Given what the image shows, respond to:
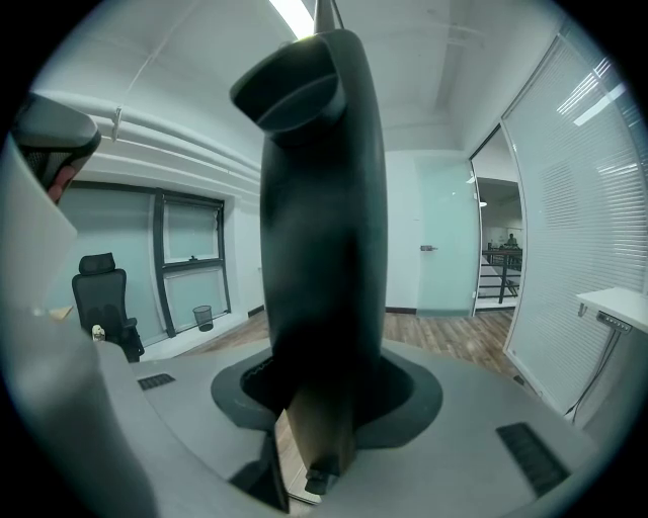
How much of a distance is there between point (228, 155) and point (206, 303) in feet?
6.246

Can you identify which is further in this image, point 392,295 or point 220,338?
point 392,295

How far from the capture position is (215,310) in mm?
1923

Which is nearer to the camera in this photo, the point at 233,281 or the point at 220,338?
the point at 220,338

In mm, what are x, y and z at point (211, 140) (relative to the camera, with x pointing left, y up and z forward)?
(1039, 1093, 987)

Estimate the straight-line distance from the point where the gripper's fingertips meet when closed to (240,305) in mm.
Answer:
2324

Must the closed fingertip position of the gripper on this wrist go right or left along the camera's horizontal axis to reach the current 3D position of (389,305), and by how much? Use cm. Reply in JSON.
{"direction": "right", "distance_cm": 101.0}

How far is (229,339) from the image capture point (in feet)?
5.051

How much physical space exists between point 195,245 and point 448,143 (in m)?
3.991

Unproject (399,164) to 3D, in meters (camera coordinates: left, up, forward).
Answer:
(-1.118, 1.420, 1.931)

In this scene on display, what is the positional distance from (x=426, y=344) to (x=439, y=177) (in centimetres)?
219.1

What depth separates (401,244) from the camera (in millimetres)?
2053

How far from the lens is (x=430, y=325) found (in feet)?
5.597

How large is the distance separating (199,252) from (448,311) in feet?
11.897

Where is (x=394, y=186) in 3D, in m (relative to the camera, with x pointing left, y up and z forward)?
(-1.023, 1.067, 2.002)

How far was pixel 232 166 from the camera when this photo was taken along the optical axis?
1.429 metres

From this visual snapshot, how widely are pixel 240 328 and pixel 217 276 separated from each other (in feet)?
2.721

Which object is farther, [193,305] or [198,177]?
[193,305]

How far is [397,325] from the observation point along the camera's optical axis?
1807 mm

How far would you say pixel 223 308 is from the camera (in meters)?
2.057

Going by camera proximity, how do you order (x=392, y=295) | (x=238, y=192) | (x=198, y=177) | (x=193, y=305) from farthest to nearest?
(x=392, y=295), (x=238, y=192), (x=193, y=305), (x=198, y=177)

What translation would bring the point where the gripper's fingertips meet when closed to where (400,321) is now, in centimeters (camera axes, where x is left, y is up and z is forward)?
(-106.3, -81.2, 180.6)

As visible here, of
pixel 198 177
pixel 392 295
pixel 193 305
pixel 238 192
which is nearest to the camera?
pixel 198 177

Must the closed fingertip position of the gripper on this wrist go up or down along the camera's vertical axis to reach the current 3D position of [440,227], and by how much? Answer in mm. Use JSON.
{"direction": "up", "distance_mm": 501}

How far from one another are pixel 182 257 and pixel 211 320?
880 mm

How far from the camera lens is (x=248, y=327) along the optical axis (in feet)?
6.151

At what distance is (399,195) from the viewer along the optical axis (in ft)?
6.527
